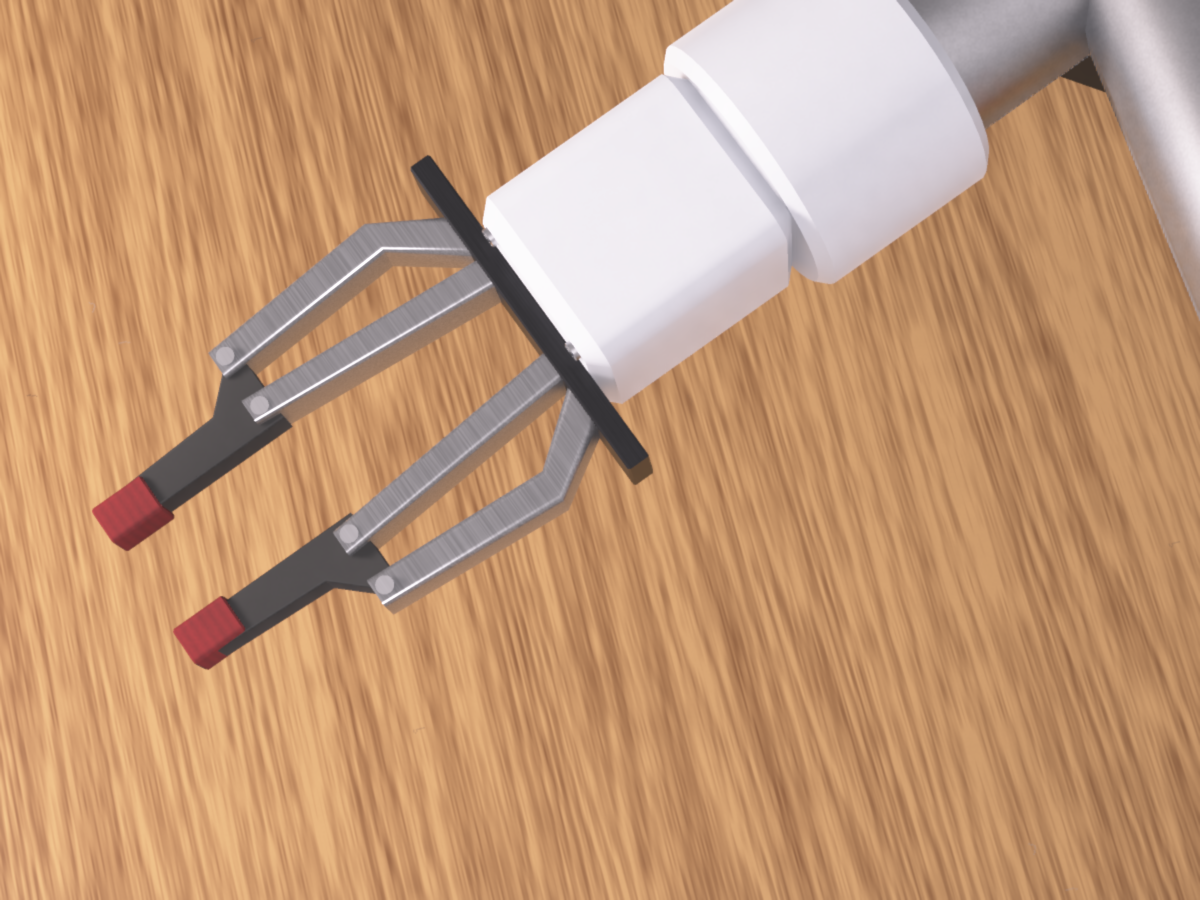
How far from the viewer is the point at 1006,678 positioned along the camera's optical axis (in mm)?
882

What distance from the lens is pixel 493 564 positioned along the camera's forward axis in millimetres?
895

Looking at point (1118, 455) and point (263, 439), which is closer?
point (263, 439)

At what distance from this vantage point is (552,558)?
0.896 metres

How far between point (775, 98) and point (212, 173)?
0.358 meters

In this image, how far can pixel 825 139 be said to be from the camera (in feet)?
2.061

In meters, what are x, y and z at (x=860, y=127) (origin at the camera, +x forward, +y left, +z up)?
(0.629, -0.060, 0.074)

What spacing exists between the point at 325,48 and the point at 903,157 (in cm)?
36.9

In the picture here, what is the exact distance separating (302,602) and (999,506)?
1.063ft

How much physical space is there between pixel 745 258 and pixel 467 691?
28.8 cm

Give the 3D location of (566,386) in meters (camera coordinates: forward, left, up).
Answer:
(0.648, 0.008, 0.015)

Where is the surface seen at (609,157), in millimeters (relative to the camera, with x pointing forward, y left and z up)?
(636, -2, 68)

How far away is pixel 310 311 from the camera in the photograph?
0.656m

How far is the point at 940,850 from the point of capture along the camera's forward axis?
34.03 inches

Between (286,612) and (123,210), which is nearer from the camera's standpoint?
(286,612)

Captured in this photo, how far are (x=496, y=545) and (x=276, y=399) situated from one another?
6.3 centimetres

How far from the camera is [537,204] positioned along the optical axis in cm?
63.5

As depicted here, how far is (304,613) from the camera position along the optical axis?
890 millimetres

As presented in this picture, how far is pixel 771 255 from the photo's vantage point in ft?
2.092

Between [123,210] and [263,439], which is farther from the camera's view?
[123,210]

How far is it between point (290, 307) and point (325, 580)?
2.63 inches
